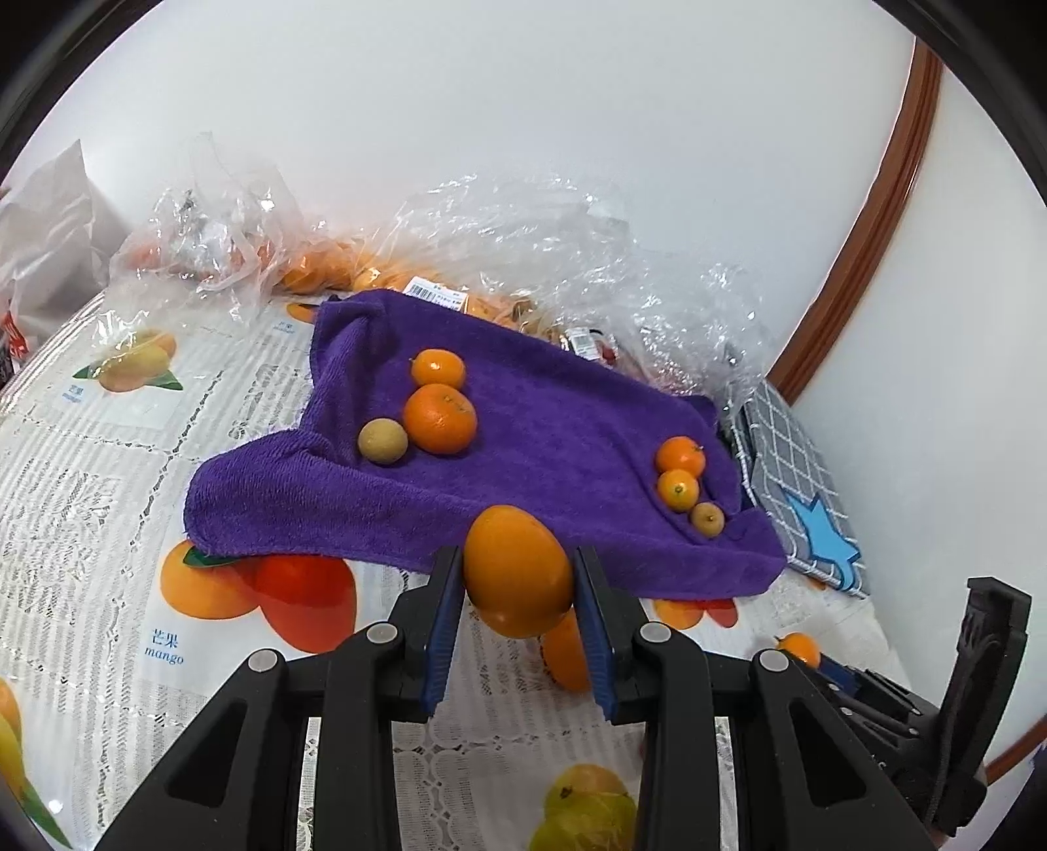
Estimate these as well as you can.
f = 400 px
The estimated width of the yellowish fruit at column 383, row 438 is 0.9 inches.
The segment joining the plush purple terry towel at column 568, row 435 and the oval orange fruit at column 678, row 489 has a length of 3.6 inches.
